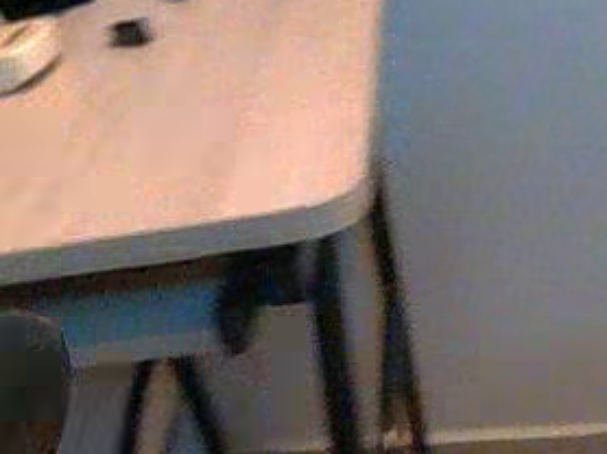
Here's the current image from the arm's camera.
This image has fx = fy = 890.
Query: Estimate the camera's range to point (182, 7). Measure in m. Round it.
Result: 0.55 meters
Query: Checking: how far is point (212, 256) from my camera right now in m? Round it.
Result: 0.40 meters
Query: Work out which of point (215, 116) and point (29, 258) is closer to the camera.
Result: point (29, 258)
